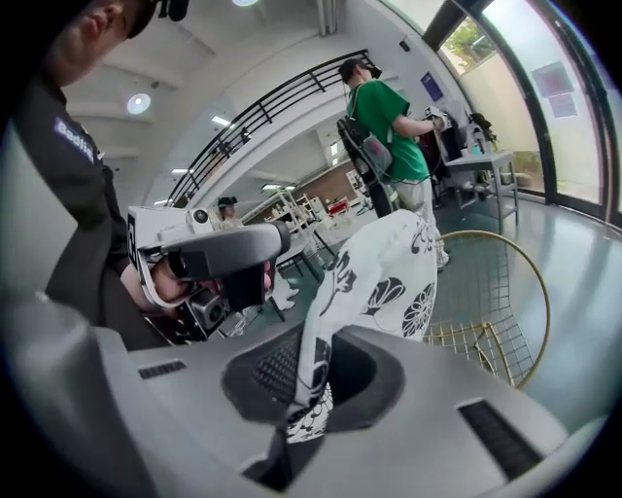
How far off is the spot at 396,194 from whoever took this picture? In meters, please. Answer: The spot at 396,194 sits about 0.716 m away.
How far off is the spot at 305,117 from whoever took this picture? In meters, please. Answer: The spot at 305,117 sits about 2.258 m away.
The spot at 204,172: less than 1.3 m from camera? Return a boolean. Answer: False
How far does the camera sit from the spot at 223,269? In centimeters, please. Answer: The camera is 9.7 cm from the spot at 223,269.
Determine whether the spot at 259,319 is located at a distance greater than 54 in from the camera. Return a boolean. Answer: True
